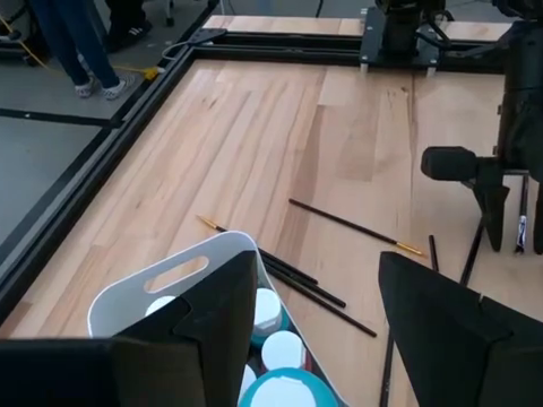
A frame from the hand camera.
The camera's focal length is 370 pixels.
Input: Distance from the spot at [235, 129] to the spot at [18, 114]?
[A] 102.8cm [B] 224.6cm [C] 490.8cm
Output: [B] 224.6cm
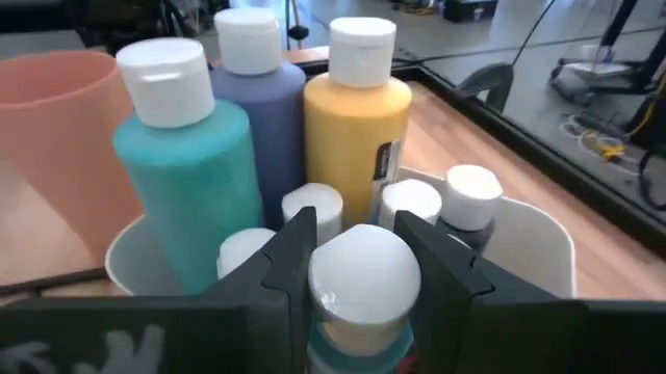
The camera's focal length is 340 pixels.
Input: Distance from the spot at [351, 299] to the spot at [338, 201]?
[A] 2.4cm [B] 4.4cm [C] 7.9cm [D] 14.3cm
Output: [C] 7.9cm
